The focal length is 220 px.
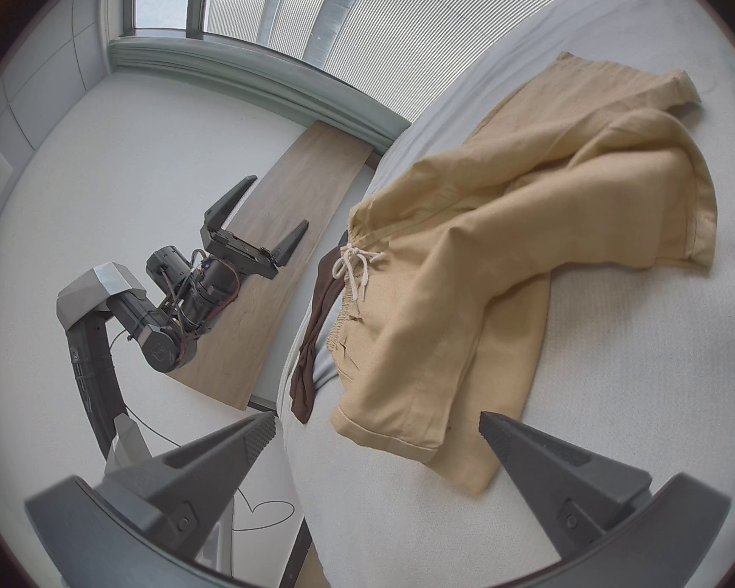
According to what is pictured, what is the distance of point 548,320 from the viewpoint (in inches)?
3.91

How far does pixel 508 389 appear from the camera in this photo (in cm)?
10.1

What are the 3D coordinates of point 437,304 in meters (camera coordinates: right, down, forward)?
(0.035, 0.005, 0.108)

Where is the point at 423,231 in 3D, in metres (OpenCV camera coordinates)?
(0.065, -0.074, 0.248)

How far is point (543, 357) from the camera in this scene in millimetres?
93

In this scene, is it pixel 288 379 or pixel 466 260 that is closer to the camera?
pixel 466 260

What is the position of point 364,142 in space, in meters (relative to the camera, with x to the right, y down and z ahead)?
(-0.021, -0.913, 1.186)

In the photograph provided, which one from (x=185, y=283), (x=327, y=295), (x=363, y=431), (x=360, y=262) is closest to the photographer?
(x=363, y=431)

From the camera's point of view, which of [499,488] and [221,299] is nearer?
[499,488]

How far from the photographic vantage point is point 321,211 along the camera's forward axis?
1009 mm

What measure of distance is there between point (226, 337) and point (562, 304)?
3.129ft

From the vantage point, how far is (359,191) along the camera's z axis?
1116mm

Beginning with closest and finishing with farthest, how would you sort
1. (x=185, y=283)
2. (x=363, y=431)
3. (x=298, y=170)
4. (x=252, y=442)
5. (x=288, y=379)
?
(x=252, y=442) → (x=363, y=431) → (x=185, y=283) → (x=288, y=379) → (x=298, y=170)

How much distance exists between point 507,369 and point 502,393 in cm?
1.5

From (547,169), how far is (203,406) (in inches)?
44.09

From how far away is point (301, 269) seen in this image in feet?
3.04

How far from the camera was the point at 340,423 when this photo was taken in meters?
0.10

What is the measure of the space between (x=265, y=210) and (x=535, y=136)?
1.05 metres

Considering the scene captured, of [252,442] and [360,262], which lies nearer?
[252,442]

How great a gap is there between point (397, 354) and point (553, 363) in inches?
3.20

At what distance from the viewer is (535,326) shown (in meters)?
0.10

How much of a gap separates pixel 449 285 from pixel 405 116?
1.34 meters

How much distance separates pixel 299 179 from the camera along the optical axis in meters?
1.01
